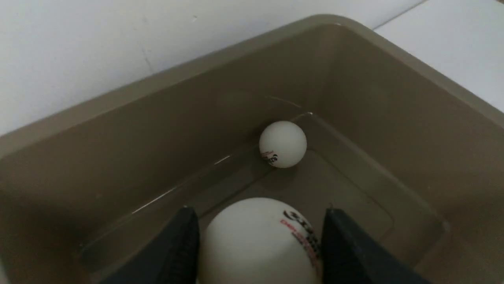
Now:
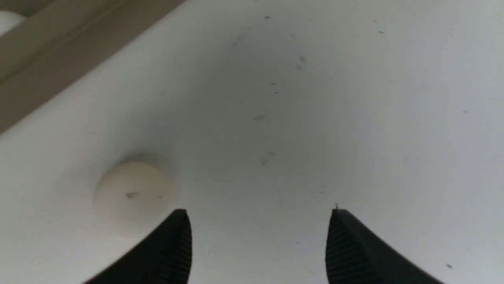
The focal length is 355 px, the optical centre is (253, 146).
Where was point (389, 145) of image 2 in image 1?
out of view
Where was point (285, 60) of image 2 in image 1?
out of view
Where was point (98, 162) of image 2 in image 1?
out of view
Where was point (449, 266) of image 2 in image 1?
out of view
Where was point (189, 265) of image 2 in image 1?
on the gripper
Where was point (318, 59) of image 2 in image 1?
out of view
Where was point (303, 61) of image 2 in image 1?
out of view
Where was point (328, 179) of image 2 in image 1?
out of view
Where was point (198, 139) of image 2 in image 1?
out of view
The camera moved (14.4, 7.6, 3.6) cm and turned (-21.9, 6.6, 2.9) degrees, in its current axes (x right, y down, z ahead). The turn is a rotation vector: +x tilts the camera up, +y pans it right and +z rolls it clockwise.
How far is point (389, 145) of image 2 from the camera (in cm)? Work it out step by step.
In image 1: out of view, so can't triangulate
Estimated depth ~ 25.8 cm
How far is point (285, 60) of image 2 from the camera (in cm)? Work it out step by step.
In image 1: out of view, so can't triangulate
Estimated depth ~ 26.4 cm
